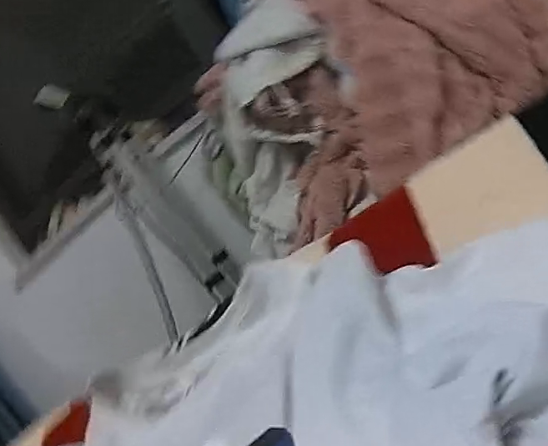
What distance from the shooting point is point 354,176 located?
1.151 metres

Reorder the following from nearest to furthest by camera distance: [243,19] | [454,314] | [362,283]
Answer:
1. [454,314]
2. [362,283]
3. [243,19]

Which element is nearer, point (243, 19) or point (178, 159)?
point (243, 19)

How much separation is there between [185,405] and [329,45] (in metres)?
0.801

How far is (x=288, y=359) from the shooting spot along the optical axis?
0.431 metres

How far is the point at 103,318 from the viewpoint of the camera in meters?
1.835

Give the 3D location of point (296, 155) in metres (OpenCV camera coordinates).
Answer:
(0.042, -0.133, 1.230)

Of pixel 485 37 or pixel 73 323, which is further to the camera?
pixel 73 323

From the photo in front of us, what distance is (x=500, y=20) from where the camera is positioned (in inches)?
39.46

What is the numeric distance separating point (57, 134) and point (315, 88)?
39.44 inches

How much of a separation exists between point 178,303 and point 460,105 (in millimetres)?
968

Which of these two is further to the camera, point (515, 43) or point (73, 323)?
point (73, 323)

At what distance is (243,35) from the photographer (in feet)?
4.060

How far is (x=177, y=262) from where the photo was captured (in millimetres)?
1626

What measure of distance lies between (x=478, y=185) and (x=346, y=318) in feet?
0.606

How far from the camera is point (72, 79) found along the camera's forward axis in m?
1.790

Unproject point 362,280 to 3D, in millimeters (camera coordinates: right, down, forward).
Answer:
(58, 38, 408)

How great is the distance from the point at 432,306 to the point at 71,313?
5.476 ft

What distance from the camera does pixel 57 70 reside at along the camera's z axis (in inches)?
70.29

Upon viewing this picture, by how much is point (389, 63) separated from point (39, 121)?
123.3 cm

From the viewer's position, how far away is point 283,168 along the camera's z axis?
122.7 centimetres

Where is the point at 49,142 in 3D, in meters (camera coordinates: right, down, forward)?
(-0.705, -0.256, 1.830)

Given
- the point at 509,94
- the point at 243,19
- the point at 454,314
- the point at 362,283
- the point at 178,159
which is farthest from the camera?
the point at 178,159
